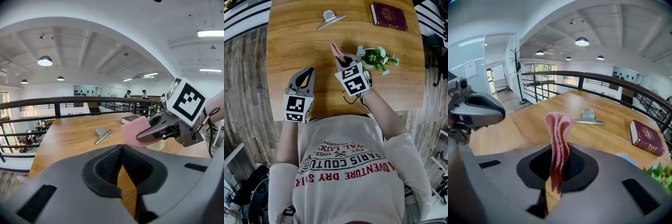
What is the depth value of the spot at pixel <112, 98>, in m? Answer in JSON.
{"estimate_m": 1.024}

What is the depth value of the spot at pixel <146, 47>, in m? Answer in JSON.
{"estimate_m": 1.108}

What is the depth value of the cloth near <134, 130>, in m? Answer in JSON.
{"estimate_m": 0.190}

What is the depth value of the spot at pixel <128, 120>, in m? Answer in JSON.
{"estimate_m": 0.557}

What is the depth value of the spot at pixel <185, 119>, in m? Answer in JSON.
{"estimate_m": 0.080}

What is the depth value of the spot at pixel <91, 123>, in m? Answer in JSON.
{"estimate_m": 0.582}

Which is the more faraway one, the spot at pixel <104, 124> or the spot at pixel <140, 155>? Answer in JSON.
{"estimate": "spot at pixel <104, 124>"}

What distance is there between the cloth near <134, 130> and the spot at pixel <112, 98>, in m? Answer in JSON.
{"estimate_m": 0.874}

